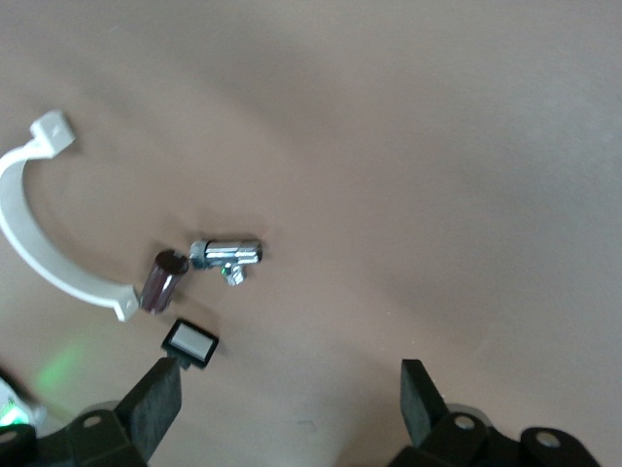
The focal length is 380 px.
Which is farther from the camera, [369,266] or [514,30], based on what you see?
[369,266]

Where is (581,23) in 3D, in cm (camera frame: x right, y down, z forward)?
(14.1, -11.3, 19.8)

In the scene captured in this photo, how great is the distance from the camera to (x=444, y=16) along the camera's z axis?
0.207m

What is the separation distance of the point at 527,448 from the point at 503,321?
247mm

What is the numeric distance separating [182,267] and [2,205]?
0.162 meters

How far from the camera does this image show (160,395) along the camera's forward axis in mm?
132

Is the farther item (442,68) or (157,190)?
(157,190)

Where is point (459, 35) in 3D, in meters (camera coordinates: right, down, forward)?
(0.082, -0.114, 0.210)

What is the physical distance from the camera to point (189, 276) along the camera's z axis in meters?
0.355

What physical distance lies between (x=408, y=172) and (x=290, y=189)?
0.087m

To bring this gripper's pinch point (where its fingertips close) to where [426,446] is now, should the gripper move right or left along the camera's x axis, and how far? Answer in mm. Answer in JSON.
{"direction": "right", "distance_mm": 38}

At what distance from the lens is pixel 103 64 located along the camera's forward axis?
25.7 cm

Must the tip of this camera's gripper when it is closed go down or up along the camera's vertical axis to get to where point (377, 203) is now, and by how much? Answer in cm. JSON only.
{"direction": "up", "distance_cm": 8.7}

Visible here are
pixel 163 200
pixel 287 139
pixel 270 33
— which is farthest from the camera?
pixel 163 200

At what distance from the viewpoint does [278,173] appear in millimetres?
279

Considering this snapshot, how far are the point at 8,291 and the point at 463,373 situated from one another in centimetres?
49.7

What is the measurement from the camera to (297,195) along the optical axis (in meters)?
0.286

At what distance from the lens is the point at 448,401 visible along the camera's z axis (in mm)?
388

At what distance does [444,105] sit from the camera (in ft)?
0.761

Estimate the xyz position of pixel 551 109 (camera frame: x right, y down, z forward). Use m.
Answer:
(0.141, -0.076, 0.222)

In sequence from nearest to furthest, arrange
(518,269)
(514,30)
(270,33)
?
(514,30) → (270,33) → (518,269)

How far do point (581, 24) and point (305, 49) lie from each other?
15.0 centimetres

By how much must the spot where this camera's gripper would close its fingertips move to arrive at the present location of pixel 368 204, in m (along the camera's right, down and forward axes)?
(0.051, -0.087, 0.115)

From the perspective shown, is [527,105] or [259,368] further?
[259,368]

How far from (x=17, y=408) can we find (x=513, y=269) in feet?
2.210

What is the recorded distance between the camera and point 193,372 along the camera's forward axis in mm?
442

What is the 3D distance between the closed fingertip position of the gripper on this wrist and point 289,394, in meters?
0.294
